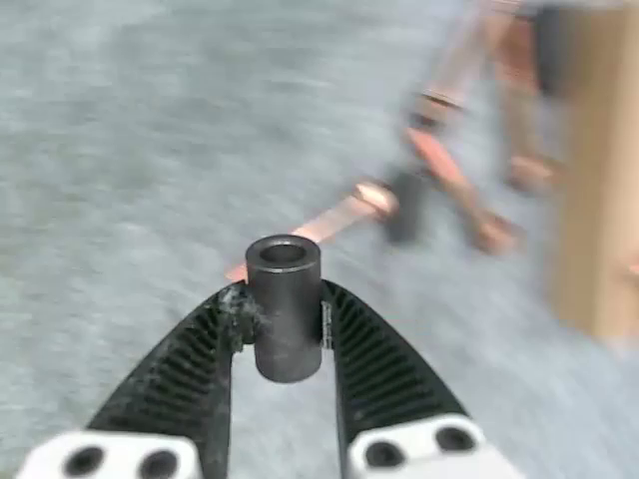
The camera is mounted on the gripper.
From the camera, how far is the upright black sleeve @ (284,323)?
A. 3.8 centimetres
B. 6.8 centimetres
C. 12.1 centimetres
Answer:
C. 12.1 centimetres
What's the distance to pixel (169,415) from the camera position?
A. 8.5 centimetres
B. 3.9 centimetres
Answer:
A. 8.5 centimetres
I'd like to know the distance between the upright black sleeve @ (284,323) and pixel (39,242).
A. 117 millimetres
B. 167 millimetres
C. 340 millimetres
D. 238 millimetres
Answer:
A. 117 millimetres
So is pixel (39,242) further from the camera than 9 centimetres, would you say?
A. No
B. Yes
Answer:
B. Yes
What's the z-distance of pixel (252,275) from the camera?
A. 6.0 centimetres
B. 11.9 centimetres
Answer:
B. 11.9 centimetres
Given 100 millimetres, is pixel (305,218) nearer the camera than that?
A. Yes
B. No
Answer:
B. No
